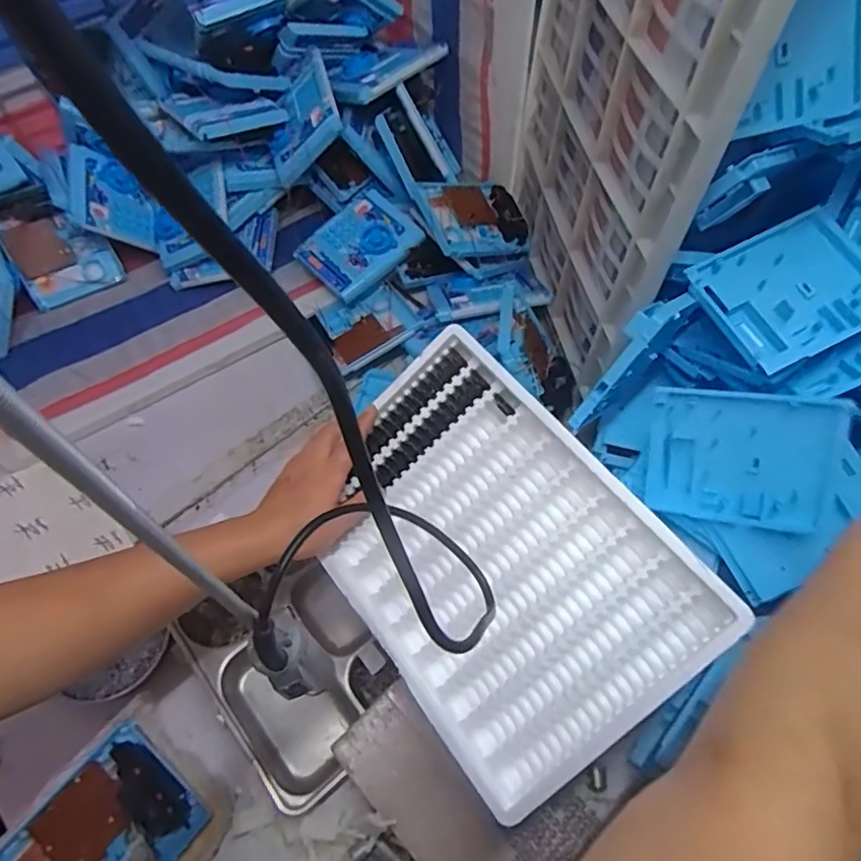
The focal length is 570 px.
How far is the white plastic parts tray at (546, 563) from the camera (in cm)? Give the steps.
Edges: (376, 400), (672, 695)
Real size ~ 37.0 cm
Apparent size = sqrt((672 - 376)**2 + (695 - 400)**2) = 418 px
Distance = focal length * real size / apparent size = 570 * 37.0 / 418 = 50.5 cm
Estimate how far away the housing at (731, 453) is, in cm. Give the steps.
Edges: (641, 451), (837, 474)
Real size ~ 18.8 cm
Apparent size = sqrt((837 - 641)**2 + (474 - 451)**2) = 197 px
Distance = focal length * real size / apparent size = 570 * 18.8 / 197 = 54.4 cm
